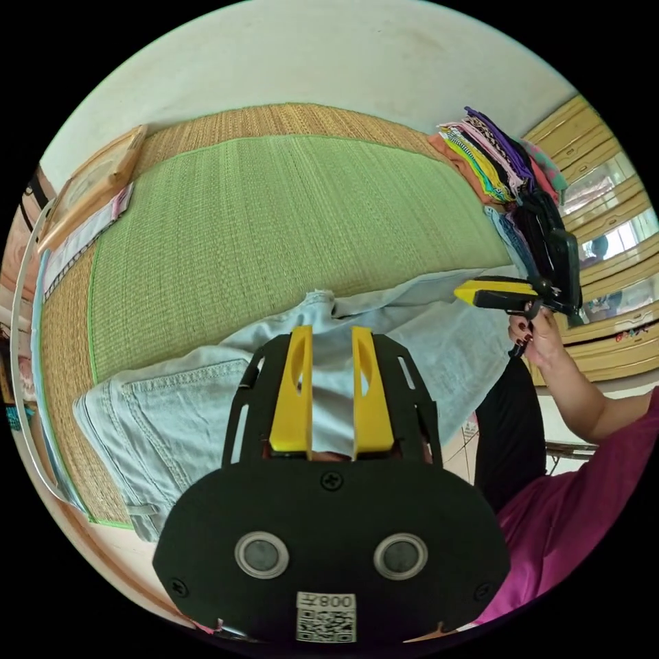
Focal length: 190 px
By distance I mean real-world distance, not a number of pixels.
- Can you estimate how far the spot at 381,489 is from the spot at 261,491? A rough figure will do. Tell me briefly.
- Looks like 3 cm.
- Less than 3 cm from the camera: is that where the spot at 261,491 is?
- No.
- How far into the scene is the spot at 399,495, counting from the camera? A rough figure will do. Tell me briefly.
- 4 cm from the camera.
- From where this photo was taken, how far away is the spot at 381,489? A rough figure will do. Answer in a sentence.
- The depth is 4 cm.
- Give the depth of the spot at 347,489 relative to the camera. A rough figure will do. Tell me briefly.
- Approximately 4 cm.
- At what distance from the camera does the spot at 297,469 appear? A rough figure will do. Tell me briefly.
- About 5 cm.
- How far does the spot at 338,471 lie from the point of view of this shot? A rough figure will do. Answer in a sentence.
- It's roughly 5 cm from the lens.
